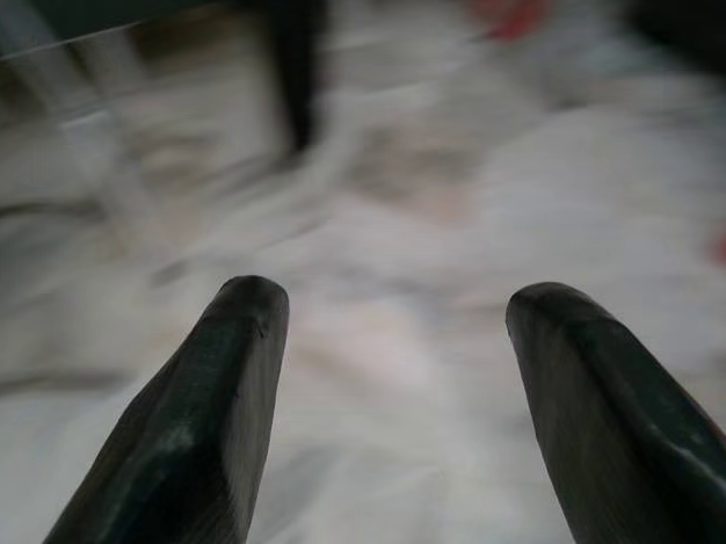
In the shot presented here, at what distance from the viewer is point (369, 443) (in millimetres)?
801

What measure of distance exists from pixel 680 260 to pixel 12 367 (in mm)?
1300

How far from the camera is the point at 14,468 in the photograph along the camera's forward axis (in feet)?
2.662

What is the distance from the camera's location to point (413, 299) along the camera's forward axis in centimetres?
90.8

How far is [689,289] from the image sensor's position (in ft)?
2.866

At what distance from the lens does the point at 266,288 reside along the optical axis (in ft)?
0.295

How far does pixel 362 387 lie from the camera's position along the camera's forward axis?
838 millimetres

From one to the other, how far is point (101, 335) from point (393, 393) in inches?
22.66

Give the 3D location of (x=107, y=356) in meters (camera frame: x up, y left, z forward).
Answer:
(-0.160, 0.485, 0.893)

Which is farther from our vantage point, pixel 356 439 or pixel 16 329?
pixel 16 329

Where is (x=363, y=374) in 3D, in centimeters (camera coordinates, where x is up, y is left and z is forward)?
(-18.3, 0.0, 84.8)

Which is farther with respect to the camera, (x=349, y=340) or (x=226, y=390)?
(x=349, y=340)

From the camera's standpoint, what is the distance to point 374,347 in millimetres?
869

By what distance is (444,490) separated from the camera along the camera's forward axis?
77.2 centimetres

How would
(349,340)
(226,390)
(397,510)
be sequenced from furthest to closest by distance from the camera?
(349,340)
(397,510)
(226,390)

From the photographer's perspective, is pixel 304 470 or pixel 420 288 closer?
pixel 304 470

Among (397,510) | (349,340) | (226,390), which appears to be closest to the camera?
(226,390)

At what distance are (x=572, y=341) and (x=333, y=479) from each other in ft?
2.584

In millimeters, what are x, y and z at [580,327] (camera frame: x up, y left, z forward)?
(-9, -35, 75)

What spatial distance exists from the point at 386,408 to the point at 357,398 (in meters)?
0.054

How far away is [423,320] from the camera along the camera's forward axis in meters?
0.885

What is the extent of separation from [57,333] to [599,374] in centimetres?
107.8
